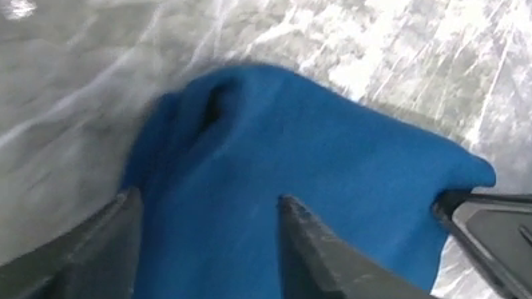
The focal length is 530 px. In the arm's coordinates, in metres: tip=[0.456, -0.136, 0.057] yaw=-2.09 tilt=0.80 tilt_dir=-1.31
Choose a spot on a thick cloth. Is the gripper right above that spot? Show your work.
Thick cloth: at (243, 167)
Going straight down, the gripper lands at: (141, 161)
Error right in the image ≈ 0.039 m
Error up in the image ≈ -0.009 m
Image right, in the arm's axes = (cos(yaw), sin(yaw)) = (cos(-2.09), sin(-2.09)) = (-0.496, -0.868)
Image up, in the arm's axes = (-sin(yaw), cos(yaw)) = (0.868, -0.496)
Move = error right × image right + error up × image up = 0.039 × (-0.496, -0.868) + (-0.009) × (0.868, -0.496) = (-0.027, -0.029) m
Target = tip + move = (0.456, -0.136) + (-0.027, -0.029) = (0.429, -0.165) m
Distance to move = √((-0.027)² + (-0.029)²) = 0.040 m
Lined up (within 0.02 m)? 0.040 ≥ 0.02, so no
